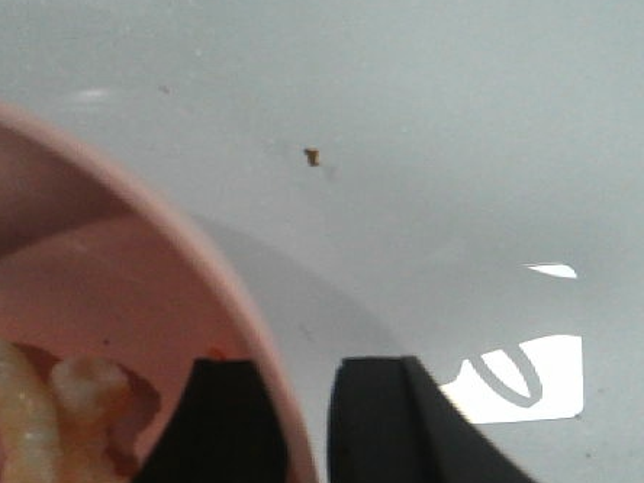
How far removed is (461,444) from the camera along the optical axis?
0.086m

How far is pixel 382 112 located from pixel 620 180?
5.1 centimetres

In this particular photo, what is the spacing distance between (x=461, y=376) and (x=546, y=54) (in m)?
0.070

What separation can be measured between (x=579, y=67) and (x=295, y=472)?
0.102m

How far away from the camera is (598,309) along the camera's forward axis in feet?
0.510

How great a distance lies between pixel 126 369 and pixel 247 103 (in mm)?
64

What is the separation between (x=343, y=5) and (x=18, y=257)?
89 mm

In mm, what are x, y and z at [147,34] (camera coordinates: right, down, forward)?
(-37, -44, 148)

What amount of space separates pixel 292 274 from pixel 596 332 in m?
0.066

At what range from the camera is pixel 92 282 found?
15.6cm

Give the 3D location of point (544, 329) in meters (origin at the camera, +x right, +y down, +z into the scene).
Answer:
(0.048, 0.019, 0.157)

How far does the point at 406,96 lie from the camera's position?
150 mm

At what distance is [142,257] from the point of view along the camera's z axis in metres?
0.155

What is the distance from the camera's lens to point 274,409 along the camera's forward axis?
9.5 cm

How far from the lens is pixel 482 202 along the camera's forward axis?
153 mm

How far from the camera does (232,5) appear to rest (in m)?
0.148

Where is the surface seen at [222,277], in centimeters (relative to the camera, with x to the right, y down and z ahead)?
(-2.2, 0.8, 15.6)

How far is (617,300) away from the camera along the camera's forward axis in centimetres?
15.5
